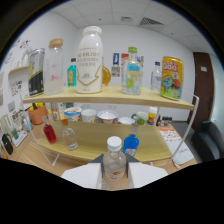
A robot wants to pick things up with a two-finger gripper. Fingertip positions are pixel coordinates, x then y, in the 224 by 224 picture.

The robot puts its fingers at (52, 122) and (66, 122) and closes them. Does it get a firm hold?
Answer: No

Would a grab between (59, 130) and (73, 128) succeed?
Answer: Yes

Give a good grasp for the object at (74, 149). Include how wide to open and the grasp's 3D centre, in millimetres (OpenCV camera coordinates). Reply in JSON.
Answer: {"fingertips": [[60, 132], [73, 128]], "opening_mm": 40, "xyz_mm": [-121, 48, 209]}

